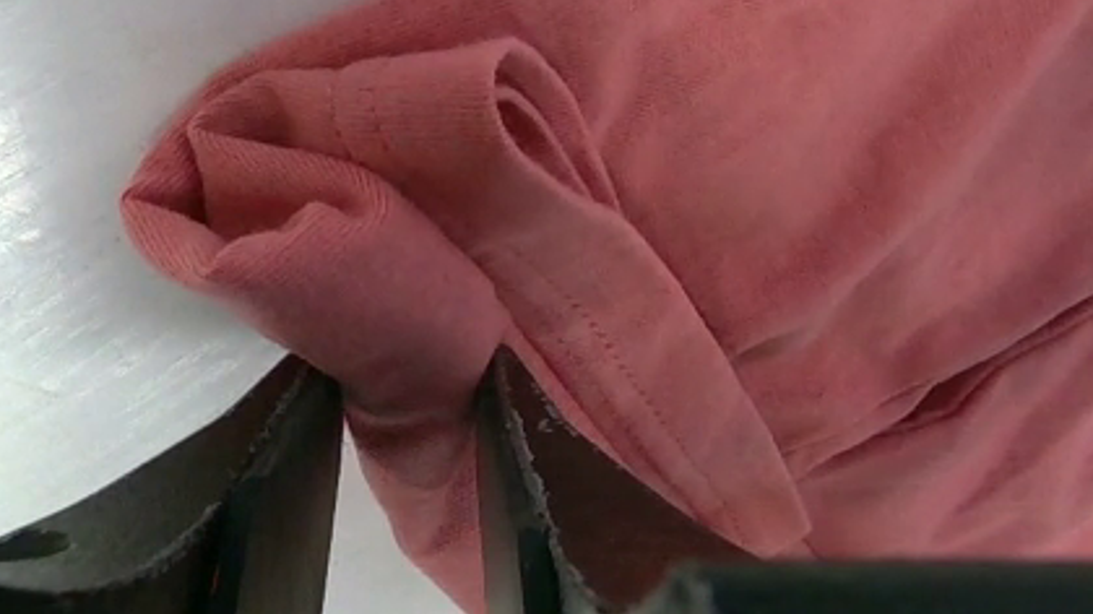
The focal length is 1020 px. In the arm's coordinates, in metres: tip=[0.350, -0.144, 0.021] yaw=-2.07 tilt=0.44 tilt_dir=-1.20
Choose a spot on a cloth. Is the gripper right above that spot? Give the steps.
Cloth: at (844, 136)
Going straight down, the gripper lands at: (408, 361)
Offset right in the picture ≈ 0.068 m
Offset up in the picture ≈ 0.027 m
Picture right, in the arm's axes = (cos(yaw), sin(yaw)) = (cos(-2.07), sin(-2.07)) = (-0.479, -0.878)
Picture up, in the arm's axes = (-sin(yaw), cos(yaw)) = (0.878, -0.479)
Move = offset right × picture right + offset up × picture up = 0.068 × (-0.479, -0.878) + 0.027 × (0.878, -0.479) = (-0.009, -0.073) m
New position = tip + move = (0.350, -0.144) + (-0.009, -0.073) = (0.341, -0.217) m
Distance to move = √((-0.009)² + (-0.073)²) = 0.074 m
Lined up (within 0.02 m)? 0.074 ≥ 0.02, so no
